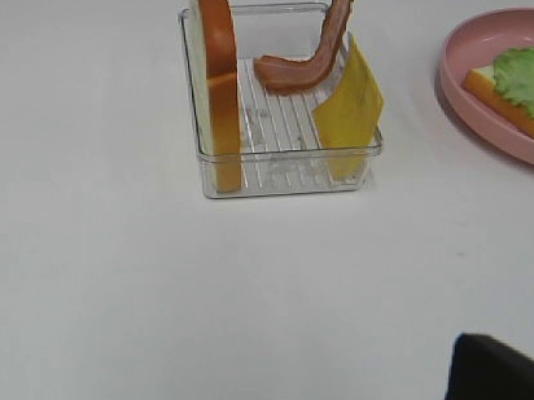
- In the camera image, if the gripper moves a little to the right, is it moving toward or away from the yellow cheese slice seen at [346, 117]?
- Toward.
- Would a leftward swipe starting at the yellow cheese slice seen at [346, 117], as seen by the camera, head toward the toast slice seen at [214, 71]?
- Yes.
